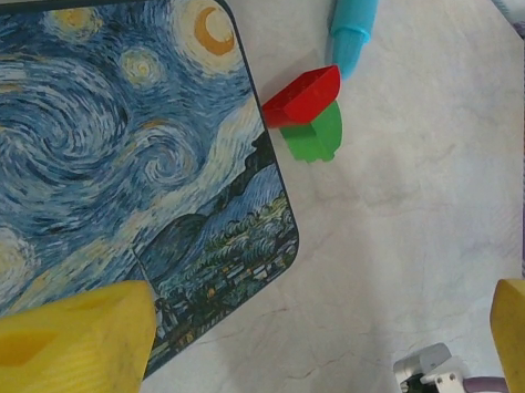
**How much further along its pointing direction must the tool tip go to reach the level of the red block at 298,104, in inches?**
Estimated 7.4 inches.

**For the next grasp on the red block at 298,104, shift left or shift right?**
Left!

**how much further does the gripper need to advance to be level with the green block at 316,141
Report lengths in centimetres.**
Approximately 19.1 centimetres.

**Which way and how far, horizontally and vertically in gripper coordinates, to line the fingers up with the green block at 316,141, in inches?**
It's 0.1 inches left and 2.2 inches down.

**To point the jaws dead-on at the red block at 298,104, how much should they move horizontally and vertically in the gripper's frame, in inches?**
The gripper should go 0.5 inches left and 1.1 inches down.

